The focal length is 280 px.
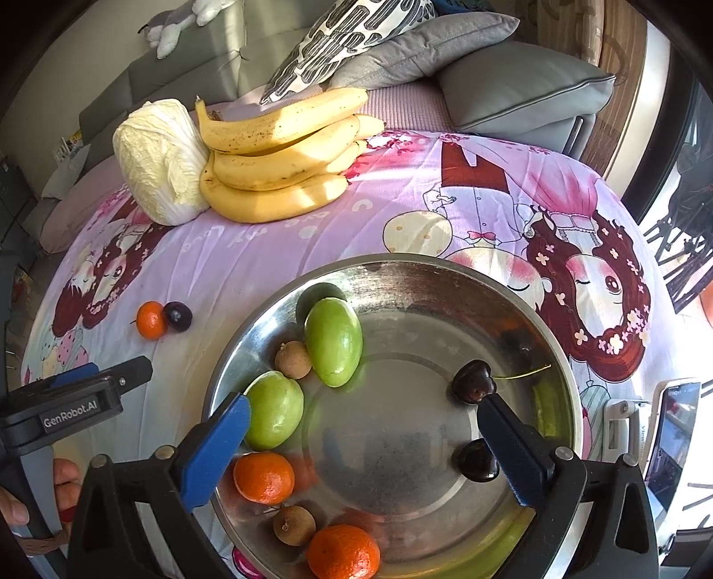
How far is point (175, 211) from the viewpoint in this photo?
25.6 centimetres

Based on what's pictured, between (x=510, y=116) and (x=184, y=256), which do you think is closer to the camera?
(x=184, y=256)

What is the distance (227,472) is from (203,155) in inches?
12.42

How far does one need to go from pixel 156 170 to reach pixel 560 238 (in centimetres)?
41.4

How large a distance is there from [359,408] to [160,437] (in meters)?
0.171

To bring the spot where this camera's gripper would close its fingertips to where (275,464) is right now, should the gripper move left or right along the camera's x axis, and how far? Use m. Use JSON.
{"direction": "left", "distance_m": 0.051}

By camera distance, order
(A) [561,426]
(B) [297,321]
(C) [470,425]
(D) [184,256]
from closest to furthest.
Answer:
1. (A) [561,426]
2. (C) [470,425]
3. (B) [297,321]
4. (D) [184,256]

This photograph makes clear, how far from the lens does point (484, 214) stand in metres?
0.236

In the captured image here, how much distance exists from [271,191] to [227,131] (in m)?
0.084

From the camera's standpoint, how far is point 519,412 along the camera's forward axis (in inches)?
5.88

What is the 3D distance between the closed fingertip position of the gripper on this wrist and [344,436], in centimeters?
5.5

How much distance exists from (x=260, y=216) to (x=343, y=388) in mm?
195

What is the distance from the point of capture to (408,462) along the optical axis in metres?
0.151

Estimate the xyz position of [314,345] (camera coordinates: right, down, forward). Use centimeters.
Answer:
(-2.9, 1.9, 16.5)

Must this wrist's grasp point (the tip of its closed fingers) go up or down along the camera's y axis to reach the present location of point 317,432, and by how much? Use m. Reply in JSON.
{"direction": "down", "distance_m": 0.041}

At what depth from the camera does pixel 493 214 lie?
0.235m

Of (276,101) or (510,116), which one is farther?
(276,101)

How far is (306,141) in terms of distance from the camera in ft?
0.749

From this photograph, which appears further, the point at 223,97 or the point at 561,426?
the point at 223,97

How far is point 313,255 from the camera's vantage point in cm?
22.8

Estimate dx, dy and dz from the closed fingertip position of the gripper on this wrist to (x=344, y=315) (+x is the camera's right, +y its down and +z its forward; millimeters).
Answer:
(-12, -36, 41)

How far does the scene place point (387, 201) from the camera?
0.256 m

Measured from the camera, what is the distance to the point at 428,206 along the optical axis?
24.7cm

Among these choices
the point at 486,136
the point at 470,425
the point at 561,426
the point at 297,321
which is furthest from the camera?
the point at 486,136

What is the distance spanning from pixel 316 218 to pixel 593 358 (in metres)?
0.278

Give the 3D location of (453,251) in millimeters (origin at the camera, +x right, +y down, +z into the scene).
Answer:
(75, -51, 211)

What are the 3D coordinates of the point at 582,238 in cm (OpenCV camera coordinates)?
(22.8, -7.8, 20.7)
